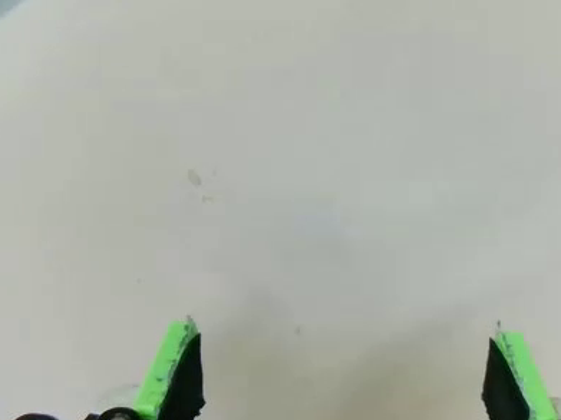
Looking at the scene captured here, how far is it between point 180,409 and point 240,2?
0.222 m

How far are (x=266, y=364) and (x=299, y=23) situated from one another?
0.580 feet

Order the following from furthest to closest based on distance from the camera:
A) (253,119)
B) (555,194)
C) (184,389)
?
(253,119), (555,194), (184,389)

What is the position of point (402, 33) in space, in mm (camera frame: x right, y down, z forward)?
(62, -91, 253)

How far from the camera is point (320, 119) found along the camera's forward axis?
0.257 meters

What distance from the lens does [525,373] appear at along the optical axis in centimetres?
11.5

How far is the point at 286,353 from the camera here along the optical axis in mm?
250

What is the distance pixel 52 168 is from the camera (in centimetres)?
28.5

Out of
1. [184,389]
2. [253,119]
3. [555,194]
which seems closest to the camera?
[184,389]

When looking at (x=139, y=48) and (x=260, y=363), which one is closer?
(x=260, y=363)

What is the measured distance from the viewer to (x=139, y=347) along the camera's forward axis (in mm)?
264

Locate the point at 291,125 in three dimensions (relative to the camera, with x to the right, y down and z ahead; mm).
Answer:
(6, -43, 260)

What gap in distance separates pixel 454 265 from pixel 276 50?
0.142 meters

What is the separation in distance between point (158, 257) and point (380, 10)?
174mm

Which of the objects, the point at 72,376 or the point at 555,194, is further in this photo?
the point at 72,376

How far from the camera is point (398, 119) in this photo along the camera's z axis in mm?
250

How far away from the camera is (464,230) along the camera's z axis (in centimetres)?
23.9

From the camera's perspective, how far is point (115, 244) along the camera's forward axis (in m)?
0.272

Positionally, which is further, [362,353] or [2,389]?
[2,389]

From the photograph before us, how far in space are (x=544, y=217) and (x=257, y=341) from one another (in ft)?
0.507

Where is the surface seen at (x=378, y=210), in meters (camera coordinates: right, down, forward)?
(0.047, 0.000, 0.248)

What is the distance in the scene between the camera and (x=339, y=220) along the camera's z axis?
0.822 ft

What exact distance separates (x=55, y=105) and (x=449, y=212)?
0.231m
